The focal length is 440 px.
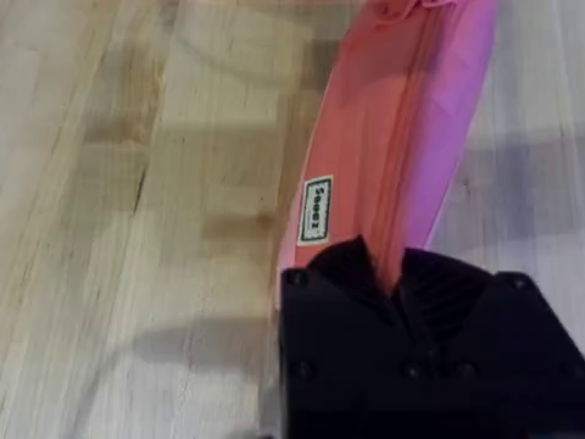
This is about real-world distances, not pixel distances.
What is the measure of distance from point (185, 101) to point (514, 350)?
262mm

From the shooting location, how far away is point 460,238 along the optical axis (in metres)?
0.28

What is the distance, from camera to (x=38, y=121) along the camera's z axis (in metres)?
0.30

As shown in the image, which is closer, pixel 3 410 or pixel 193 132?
pixel 3 410

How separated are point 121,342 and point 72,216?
0.09m

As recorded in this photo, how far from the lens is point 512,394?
97 millimetres

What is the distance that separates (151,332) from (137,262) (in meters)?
0.04

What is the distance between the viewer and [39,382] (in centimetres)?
24.5

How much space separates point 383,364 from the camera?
115 mm

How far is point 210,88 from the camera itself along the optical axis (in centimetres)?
31.5

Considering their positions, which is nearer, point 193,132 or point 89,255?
point 89,255

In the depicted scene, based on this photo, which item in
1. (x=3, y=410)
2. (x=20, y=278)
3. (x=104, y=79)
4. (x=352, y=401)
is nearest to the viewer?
(x=352, y=401)

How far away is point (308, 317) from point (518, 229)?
7.94 inches

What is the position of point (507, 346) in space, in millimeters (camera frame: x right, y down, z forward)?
(56, 33, 118)

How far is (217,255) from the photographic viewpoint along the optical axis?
0.27 meters

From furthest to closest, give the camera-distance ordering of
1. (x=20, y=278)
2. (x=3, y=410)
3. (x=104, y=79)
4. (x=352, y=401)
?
(x=104, y=79) → (x=20, y=278) → (x=3, y=410) → (x=352, y=401)

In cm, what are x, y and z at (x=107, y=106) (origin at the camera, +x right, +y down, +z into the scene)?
(-13.1, -8.0, 30.9)

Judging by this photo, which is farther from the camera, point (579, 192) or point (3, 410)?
point (579, 192)

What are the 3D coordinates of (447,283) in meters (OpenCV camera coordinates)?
(0.052, 0.022, 0.152)

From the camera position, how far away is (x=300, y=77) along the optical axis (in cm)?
31.9

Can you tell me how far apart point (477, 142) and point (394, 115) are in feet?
0.41

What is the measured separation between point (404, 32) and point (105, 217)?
8.06 inches

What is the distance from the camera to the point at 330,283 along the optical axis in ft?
0.50
